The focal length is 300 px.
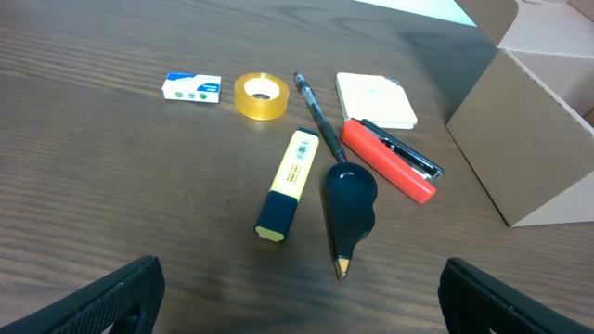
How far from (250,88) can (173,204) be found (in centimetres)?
14.1

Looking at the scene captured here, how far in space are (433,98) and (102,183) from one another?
37.2cm

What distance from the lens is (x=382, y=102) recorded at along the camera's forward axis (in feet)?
1.105

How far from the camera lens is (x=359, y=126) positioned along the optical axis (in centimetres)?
28.9

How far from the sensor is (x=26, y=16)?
341mm

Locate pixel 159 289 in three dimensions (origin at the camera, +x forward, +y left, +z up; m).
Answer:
(0.098, 0.046, -0.040)

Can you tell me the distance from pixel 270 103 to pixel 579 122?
24.2 centimetres

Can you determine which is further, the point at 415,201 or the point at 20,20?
the point at 20,20

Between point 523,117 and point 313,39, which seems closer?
point 523,117

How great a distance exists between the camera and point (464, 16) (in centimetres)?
55.7

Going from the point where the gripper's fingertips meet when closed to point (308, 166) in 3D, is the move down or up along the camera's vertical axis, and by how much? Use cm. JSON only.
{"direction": "up", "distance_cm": 3.5}

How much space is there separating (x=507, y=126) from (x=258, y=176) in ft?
0.740

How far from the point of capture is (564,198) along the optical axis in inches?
9.23

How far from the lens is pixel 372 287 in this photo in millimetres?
217

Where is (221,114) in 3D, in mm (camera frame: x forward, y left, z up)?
(298, 77, 52)

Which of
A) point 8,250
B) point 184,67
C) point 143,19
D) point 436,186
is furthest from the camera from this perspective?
point 143,19

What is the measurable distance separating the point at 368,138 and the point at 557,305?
0.199 metres

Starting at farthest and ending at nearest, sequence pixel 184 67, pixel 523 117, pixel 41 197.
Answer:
pixel 184 67, pixel 523 117, pixel 41 197

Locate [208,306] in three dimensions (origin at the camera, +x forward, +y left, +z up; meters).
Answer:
(0.190, 0.058, -0.088)

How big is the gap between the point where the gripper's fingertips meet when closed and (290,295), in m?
0.120

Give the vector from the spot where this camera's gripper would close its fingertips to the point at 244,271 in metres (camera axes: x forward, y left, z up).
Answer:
(0.113, 0.037, -0.038)

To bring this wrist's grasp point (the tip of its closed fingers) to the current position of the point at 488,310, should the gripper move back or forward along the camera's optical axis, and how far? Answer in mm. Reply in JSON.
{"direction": "back", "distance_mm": 23}

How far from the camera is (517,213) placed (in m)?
0.267

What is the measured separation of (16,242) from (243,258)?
146 millimetres

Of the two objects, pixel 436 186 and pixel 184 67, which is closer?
pixel 436 186

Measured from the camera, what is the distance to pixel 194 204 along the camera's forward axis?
23.2cm

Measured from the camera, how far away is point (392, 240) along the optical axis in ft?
0.800
